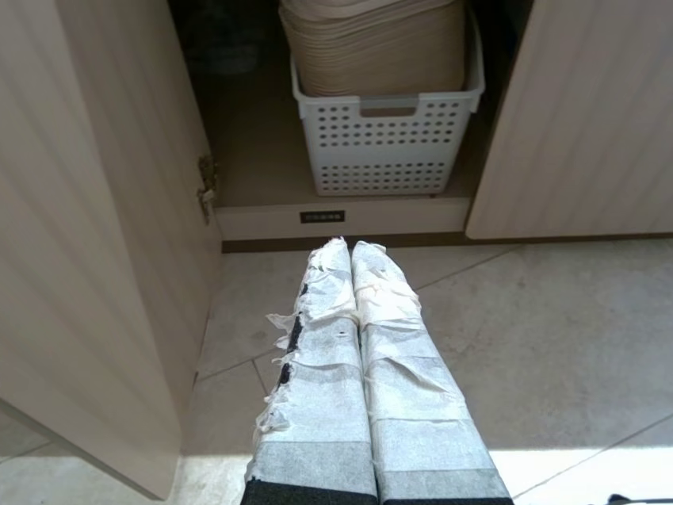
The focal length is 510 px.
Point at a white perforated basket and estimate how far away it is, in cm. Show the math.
Position in the image: (381, 139)
Edge pixels: (307, 140), (479, 99)
Size in pixels = √((479 - 307)² + (140 - 99)²) = 177 px
Actual size ≈ 24.0 cm
Distance = focal length · actual size / size in pixels = 510 · 24.0 / 177 = 69.2 cm
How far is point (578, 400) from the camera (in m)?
0.716
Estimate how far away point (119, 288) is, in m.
0.488
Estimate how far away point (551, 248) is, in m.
0.856
